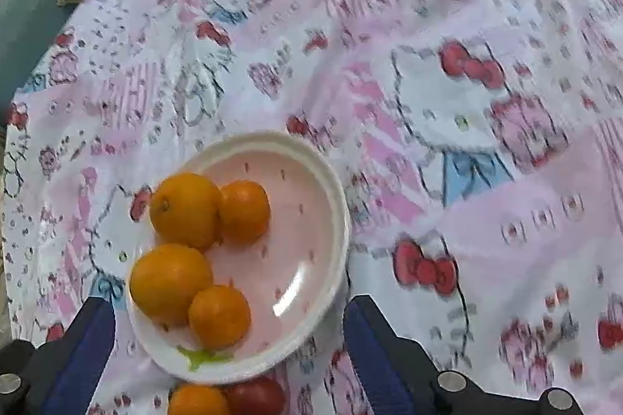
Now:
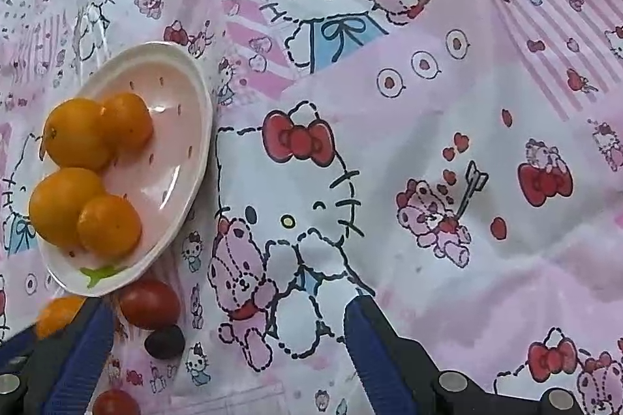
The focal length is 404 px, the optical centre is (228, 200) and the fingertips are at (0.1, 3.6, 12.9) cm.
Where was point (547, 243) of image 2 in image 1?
[607, 380]
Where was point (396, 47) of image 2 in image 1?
[520, 196]
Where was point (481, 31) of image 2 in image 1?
[593, 195]
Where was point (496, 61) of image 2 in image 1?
[600, 224]
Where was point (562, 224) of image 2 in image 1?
[621, 365]
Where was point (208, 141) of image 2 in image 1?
[342, 257]
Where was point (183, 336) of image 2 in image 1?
out of view
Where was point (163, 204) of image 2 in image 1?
[280, 305]
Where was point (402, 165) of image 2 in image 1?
[511, 307]
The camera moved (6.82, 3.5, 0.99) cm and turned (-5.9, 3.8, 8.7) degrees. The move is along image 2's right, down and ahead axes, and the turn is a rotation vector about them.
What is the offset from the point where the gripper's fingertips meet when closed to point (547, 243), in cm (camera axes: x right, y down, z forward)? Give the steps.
In image 1: (607, 380)
Lens distortion: too large to triangulate
Depth ≈ 13.8 cm
Right of the camera ≈ 14.2 cm
Down from the camera ≈ 2.0 cm
From the fingertips = (right, down, depth) - fingertips = (14.2, 2.0, 13.8) - (0.1, 3.6, 12.9) = (14.1, -1.6, 0.9) cm
Would closing now pinch that exact spot? no
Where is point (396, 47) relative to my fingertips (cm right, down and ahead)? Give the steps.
In image 1: (520, 196)
Lens distortion: too large to triangulate
Depth ≈ 19.7 cm
Right of the camera ≈ 9.2 cm
Down from the camera ≈ -8.4 cm
From the fingertips = (right, down, depth) - fingertips = (9.2, -8.4, 19.7) - (0.1, 3.6, 12.9) = (9.1, -12.0, 6.8) cm
Would closing now pinch that exact spot? no
